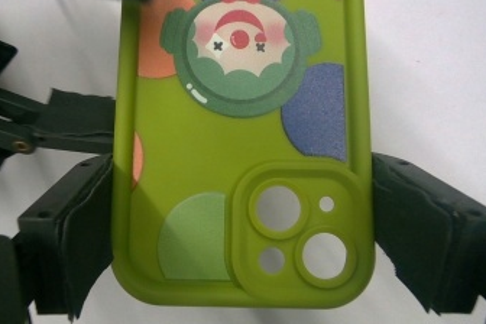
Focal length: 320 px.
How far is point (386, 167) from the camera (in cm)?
7.9
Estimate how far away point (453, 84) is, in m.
0.176
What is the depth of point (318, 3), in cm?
8.4
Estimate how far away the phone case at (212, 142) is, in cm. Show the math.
Actual span ≈ 6.6 cm
Opposite edges: (116, 142), (369, 142)
Apparent span = 369 − 116 = 253 px
Depth = focal length × actual span / apparent span = 320 × 6.6 / 253 = 8.3 cm
